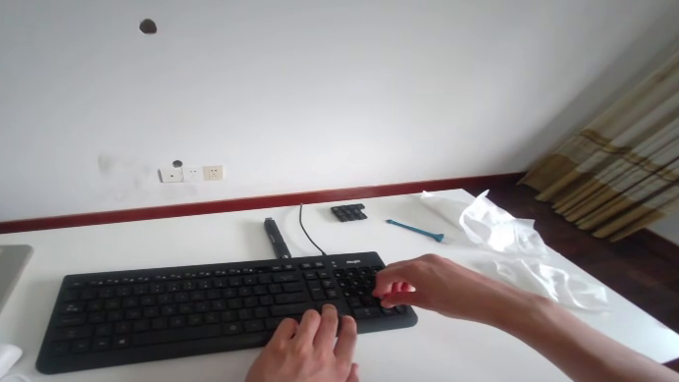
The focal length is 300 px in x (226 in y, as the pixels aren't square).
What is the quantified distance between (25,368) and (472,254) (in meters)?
0.618

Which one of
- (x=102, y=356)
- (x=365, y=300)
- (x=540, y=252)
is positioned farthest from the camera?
(x=540, y=252)

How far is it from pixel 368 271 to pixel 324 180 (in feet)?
3.907

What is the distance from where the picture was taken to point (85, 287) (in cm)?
28.3

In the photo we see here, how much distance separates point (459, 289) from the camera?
0.307 metres

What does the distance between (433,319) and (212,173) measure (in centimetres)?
117.3

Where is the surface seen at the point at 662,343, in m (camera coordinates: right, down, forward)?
(0.419, 0.272, 0.457)

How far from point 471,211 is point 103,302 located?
2.010ft

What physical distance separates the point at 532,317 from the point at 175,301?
0.356 meters

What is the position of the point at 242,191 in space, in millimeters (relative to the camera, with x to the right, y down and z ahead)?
(-461, -2, 1410)

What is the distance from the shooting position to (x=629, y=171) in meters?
1.932

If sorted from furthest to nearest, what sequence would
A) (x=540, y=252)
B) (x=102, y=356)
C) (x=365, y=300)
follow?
(x=540, y=252), (x=365, y=300), (x=102, y=356)

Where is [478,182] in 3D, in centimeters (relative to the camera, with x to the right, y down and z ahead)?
(93.2, -3.6, 245.5)

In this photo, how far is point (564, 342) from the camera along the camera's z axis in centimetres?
27.0

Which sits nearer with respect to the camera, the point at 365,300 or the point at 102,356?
the point at 102,356

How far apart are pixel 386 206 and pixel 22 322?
591 millimetres

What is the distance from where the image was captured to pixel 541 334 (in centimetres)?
27.7

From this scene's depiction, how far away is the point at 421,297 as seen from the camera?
1.069ft

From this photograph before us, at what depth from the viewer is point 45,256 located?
1.062 ft

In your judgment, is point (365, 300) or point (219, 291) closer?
point (219, 291)

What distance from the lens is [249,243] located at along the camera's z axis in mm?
448

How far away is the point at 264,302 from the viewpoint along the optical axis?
0.331m
